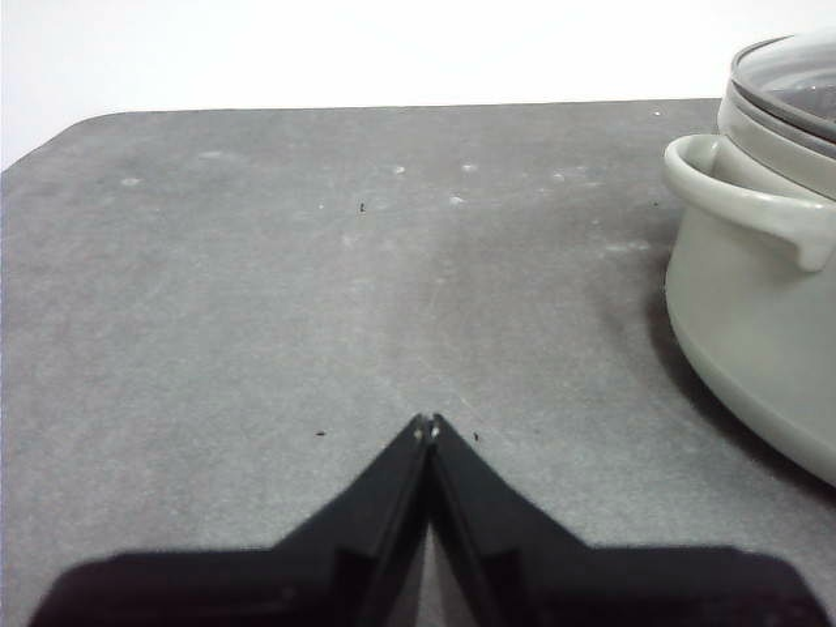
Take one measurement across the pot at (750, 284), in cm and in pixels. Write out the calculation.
Actual span ≈ 17.9 cm
Edges: (750, 47), (750, 426)
Span in the image = 426 − 47 = 379 px
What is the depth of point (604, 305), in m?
0.36
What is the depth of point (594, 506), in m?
0.24
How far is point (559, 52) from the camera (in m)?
0.68
